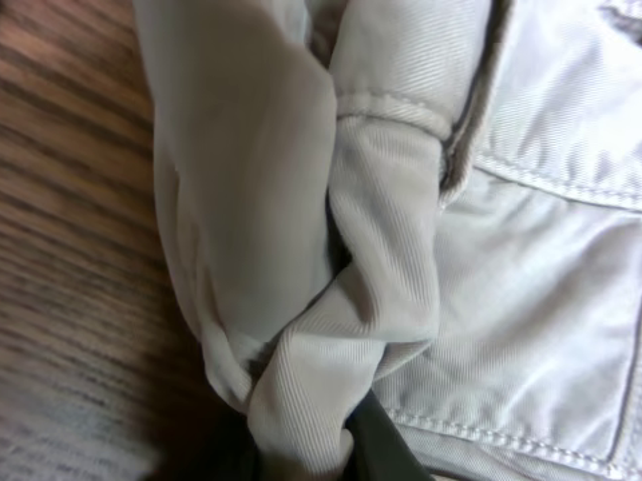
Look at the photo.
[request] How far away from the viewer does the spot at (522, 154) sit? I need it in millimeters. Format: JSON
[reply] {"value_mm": 118}
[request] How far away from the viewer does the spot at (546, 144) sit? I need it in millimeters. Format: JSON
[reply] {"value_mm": 119}
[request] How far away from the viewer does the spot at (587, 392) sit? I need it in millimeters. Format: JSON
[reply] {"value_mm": 128}
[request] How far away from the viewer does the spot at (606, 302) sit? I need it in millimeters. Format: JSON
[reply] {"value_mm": 127}
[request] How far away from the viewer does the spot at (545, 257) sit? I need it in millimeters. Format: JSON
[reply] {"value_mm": 122}
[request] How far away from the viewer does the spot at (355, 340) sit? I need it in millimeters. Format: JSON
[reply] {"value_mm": 81}
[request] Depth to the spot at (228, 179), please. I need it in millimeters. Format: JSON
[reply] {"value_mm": 80}
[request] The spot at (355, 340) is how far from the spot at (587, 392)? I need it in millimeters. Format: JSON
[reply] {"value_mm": 89}
